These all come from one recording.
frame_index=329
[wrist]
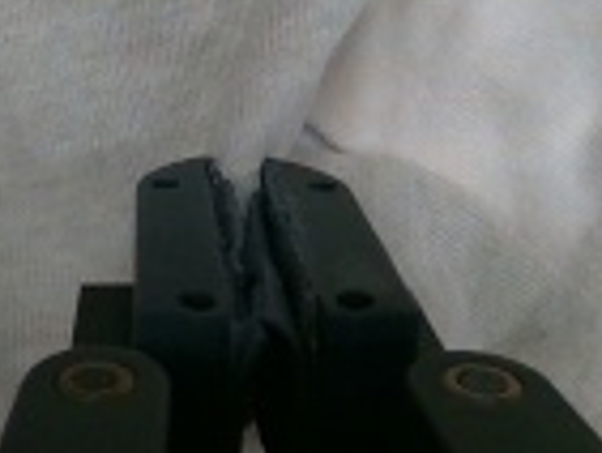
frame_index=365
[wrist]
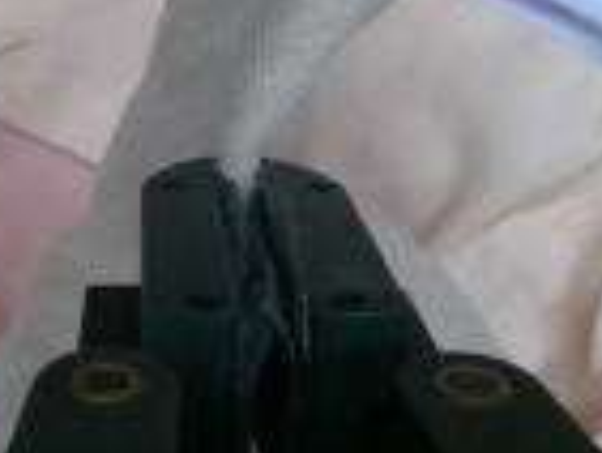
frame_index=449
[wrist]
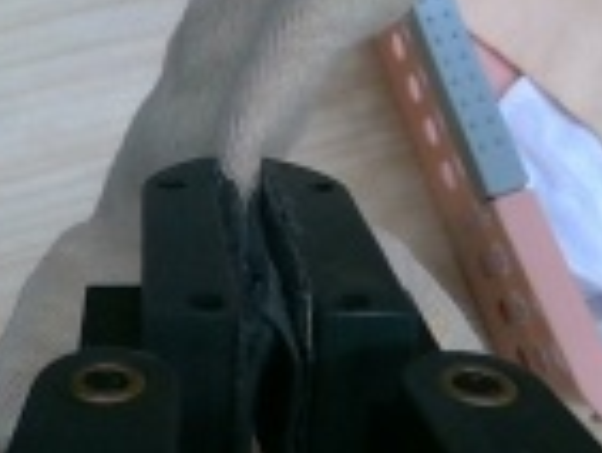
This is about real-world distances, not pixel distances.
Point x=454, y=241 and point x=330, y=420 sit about 239 mm from each other.
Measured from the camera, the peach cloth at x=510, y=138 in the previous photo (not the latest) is 210 mm away.
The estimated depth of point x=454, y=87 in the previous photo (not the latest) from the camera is 212 mm.
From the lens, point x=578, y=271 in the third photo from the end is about 131 mm away.
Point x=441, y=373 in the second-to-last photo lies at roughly 78 mm from the camera.
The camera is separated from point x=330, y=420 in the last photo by 83 mm.
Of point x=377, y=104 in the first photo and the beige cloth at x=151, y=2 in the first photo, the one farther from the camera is point x=377, y=104 in the first photo.
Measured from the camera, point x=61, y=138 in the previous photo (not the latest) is 221 mm away.
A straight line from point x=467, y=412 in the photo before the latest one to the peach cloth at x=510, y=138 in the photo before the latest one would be 145 mm long.
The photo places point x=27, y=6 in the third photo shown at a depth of 314 mm.
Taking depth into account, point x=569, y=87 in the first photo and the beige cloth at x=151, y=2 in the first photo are 57 mm apart.
